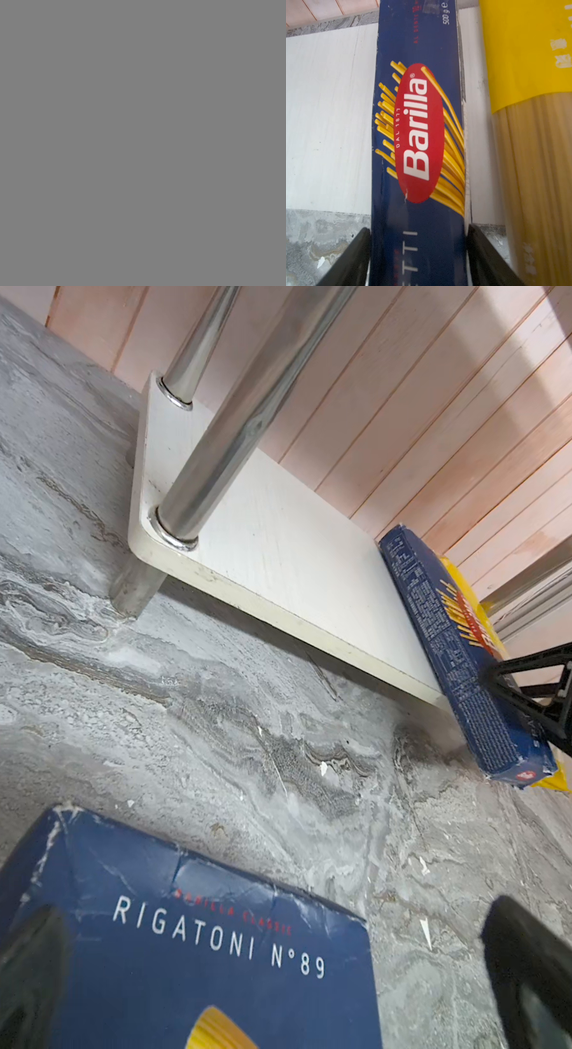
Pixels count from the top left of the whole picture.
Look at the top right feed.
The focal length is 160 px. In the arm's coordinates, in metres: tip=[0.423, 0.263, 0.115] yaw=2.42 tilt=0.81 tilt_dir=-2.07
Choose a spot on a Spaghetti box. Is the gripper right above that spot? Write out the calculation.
Spaghetti box: at (416, 126)
Where the gripper would land: (414, 235)
Error right in the image ~ 0.004 m
Error up in the image ~ 0.059 m
Image right, in the arm's axes = (cos(yaw), sin(yaw)) = (cos(2.42), sin(2.42)) = (-0.751, 0.661)
Image up, in the arm's axes = (-sin(yaw), cos(yaw)) = (-0.661, -0.751)
Move = error right * image right + error up * image up = 0.004 * (-0.751, 0.661) + 0.059 * (-0.661, -0.751) = (-0.042, -0.042) m
Target = tip + move = (0.423, 0.263) + (-0.042, -0.042) = (0.381, 0.221) m
Distance to move = sqrt((-0.042)**2 + (-0.042)**2) = 0.059 m
Lined up (within 0.02 m)? 0.059 >= 0.02, so no
